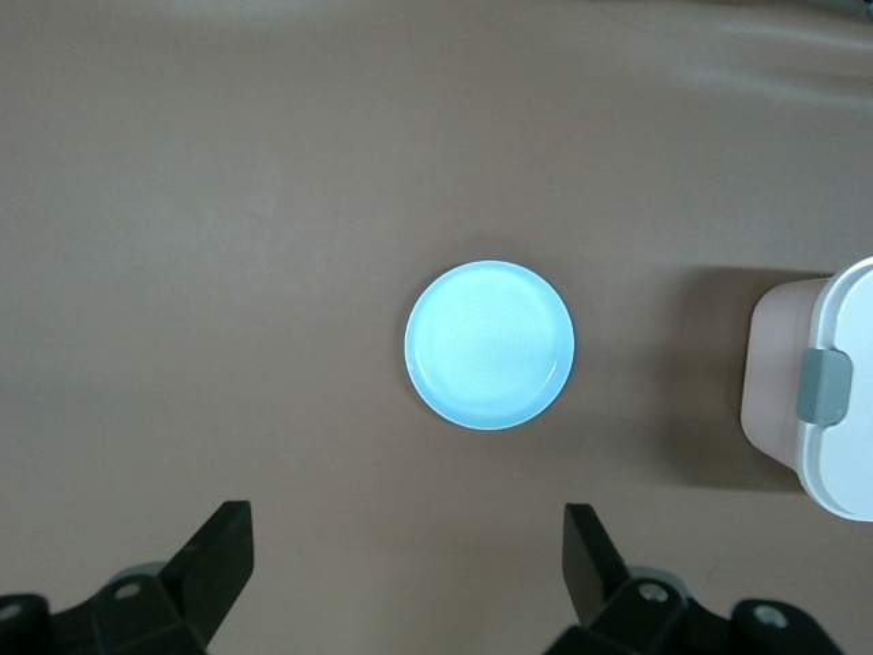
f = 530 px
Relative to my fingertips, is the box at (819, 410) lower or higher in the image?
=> In the image, the box at (819, 410) appears higher than the fingertips.
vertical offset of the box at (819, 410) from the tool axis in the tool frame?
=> Go 1.2 inches down.
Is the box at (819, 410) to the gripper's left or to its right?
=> Hmm, right.
